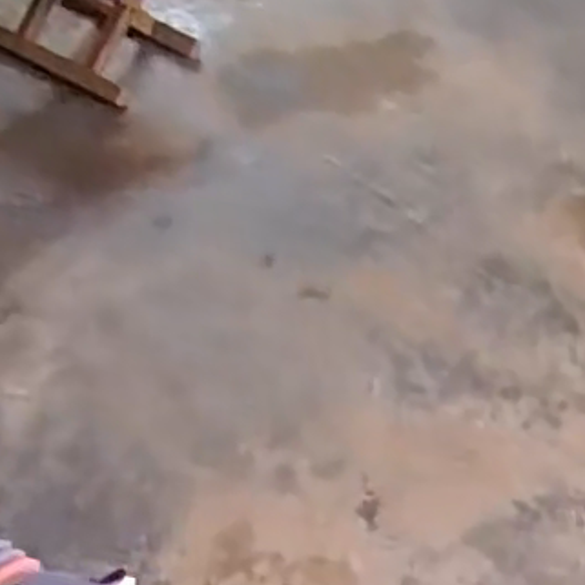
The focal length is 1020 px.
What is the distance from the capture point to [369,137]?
1590mm

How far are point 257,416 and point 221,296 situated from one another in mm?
176

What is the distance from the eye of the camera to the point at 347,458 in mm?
1132

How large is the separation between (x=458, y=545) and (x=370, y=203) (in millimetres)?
538

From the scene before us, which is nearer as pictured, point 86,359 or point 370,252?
point 86,359

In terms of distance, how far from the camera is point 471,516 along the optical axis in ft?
3.609

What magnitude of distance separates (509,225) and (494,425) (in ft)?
1.155

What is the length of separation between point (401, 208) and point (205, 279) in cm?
32.7

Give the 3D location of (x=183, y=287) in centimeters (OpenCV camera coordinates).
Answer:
(-13.5, -0.7, 126.0)

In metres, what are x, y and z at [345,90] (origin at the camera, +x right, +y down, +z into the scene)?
(0.084, -0.322, 1.620)

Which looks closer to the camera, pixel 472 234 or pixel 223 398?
pixel 223 398

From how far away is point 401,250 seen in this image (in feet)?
4.582

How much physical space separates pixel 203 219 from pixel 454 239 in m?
0.346

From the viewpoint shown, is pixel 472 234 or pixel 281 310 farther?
pixel 472 234

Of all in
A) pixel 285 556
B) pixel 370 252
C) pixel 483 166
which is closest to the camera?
pixel 285 556

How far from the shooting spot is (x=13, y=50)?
1621mm

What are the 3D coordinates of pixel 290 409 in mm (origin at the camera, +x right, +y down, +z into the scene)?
(-2, 132, 1160)

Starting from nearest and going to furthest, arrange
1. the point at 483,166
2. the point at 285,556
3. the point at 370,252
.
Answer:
1. the point at 285,556
2. the point at 370,252
3. the point at 483,166

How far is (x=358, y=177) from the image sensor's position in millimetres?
1484

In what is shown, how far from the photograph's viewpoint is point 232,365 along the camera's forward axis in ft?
3.878

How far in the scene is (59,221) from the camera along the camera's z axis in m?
1.341

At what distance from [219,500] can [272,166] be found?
566 millimetres

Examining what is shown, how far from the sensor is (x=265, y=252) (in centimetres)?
135.7
